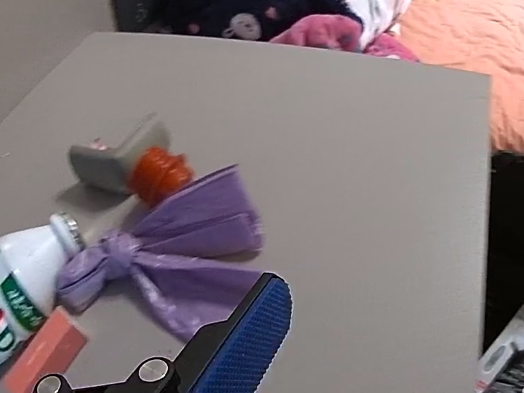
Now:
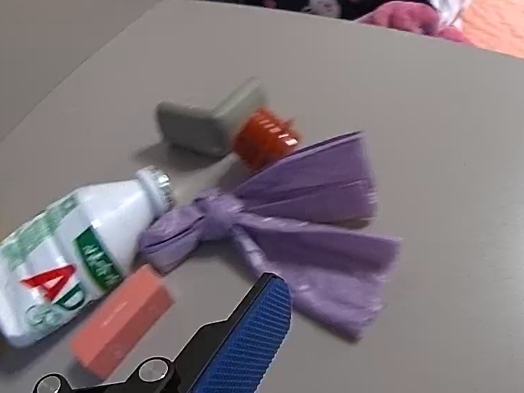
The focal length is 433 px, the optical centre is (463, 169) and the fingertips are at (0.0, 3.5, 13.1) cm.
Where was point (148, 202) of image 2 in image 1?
[61, 246]
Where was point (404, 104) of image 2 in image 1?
[305, 125]
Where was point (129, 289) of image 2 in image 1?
[47, 330]
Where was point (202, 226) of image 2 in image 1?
[106, 266]
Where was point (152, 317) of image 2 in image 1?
[70, 355]
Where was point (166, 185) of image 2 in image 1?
[75, 228]
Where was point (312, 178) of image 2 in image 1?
[199, 213]
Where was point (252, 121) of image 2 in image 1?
[144, 159]
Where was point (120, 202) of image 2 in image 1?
[36, 247]
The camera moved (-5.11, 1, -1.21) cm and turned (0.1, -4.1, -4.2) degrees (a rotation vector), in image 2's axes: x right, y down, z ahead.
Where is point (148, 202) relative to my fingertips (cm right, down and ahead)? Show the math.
Same point in image 1: (61, 246)
Lens distortion: too large to triangulate
Depth by eye ≈ 20.1 cm
Right of the camera ≈ -18.3 cm
Down from the camera ≈ 1.9 cm
From the fingertips = (right, down, depth) - fingertips = (-18.3, 1.9, 20.1) - (0.0, 3.5, 13.1) = (-18.3, -1.6, 7.0) cm
Between the fingers? no
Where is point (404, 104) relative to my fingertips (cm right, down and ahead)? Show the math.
Same point in image 1: (305, 125)
Lens distortion: too large to triangulate
Depth by eye ≈ 33.4 cm
Right of the camera = (x - centre x) · depth / focal length = (404 - 463) · 33.4 / 433 = -4.6 cm
Down from the camera = (y - centre y) · depth / focal length = (104 - 169) · 33.4 / 433 = -5.0 cm
From the fingertips = (right, down, depth) - fingertips = (-4.6, -5.0, 33.4) - (0.0, 3.5, 13.1) = (-4.6, -8.5, 20.3) cm
Between the fingers? no
